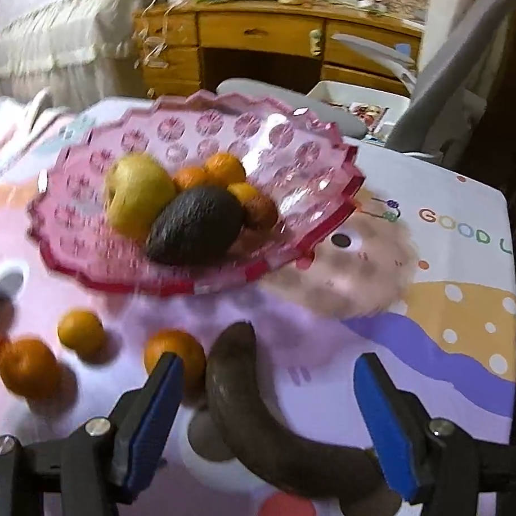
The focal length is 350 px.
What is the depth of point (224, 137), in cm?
35.2
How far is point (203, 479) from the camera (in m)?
0.174
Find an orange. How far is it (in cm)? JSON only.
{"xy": [178, 342], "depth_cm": 19.6}
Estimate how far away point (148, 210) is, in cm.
24.8
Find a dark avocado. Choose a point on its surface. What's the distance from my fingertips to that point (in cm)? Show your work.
Where the fingertips would meet: at (271, 363), depth: about 12.9 cm
Dark avocado: at (200, 225), depth: about 23.6 cm
Forward = object depth - fingertip depth = 23.6 - 12.9 = 10.7 cm
Right of the fingertips: about -4.9 cm
Down from the fingertips: about -6.7 cm
Distance = sqrt(forward^2 + right^2 + down^2) = sqrt(10.7^2 + (-4.9)^2 + (-6.7)^2) = 13.5 cm
